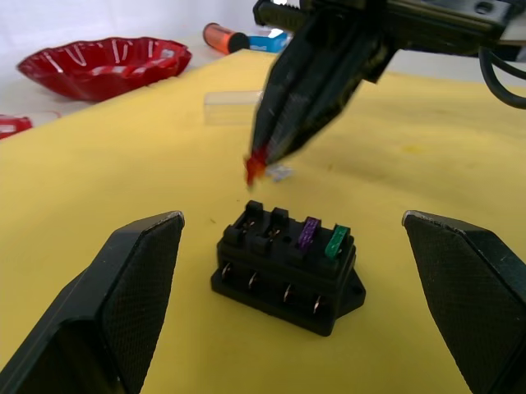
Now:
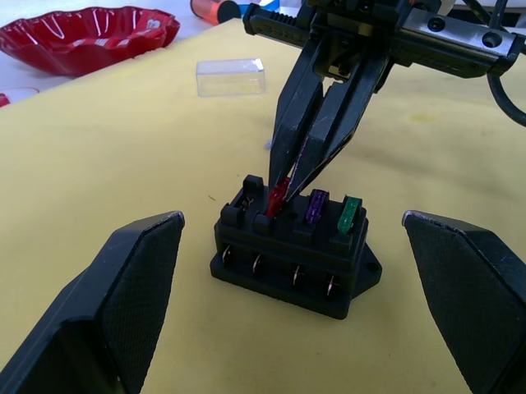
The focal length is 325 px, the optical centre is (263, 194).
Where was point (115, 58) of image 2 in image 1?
[131, 86]
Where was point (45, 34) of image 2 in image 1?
[68, 62]
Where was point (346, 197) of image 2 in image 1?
[336, 225]
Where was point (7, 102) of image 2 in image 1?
[30, 126]
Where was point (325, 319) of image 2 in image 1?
[311, 335]
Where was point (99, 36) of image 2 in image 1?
[117, 64]
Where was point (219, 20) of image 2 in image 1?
[230, 51]
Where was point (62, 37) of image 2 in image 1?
[83, 64]
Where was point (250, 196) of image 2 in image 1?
[251, 219]
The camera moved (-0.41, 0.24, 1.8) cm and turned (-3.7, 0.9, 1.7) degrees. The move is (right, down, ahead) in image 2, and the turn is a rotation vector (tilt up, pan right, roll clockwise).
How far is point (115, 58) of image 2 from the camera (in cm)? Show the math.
Same point in image 1: (131, 86)
Lens distortion: small
With the camera's turn undone = (131, 86) rotated by (3.7, -0.9, -1.7) degrees = (118, 66)
Parallax in y = 66 - 58 = 8 px, too small to triangulate
Depth ~ 38.5 cm
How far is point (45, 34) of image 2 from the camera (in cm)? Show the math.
Same point in image 1: (68, 62)
Lens distortion: small
With the camera's turn undone = (68, 62) rotated by (3.7, -0.9, -1.7) degrees = (51, 42)
Parallax in y = 42 - 34 = 8 px, too small to triangulate
Depth ~ 45.5 cm
